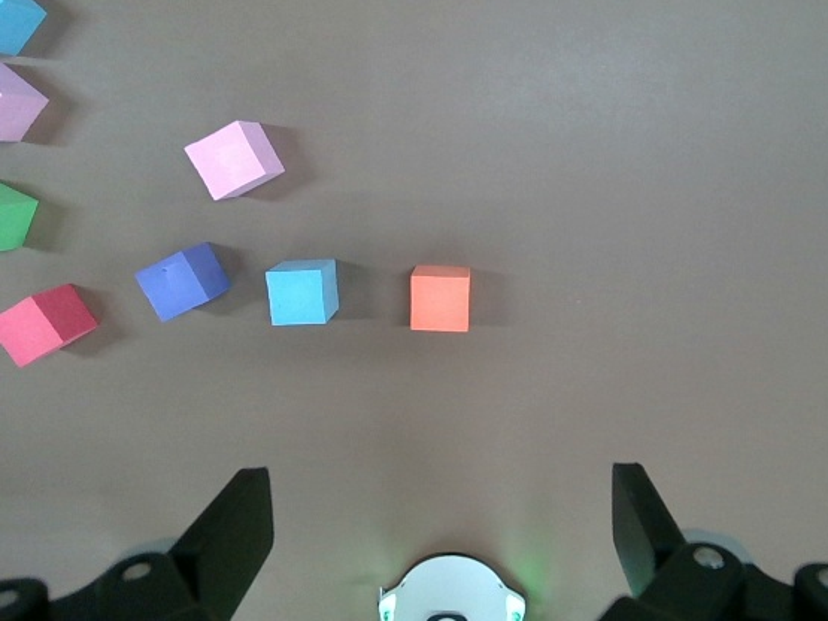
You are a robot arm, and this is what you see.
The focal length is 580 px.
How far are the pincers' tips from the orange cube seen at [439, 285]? 449 millimeters.
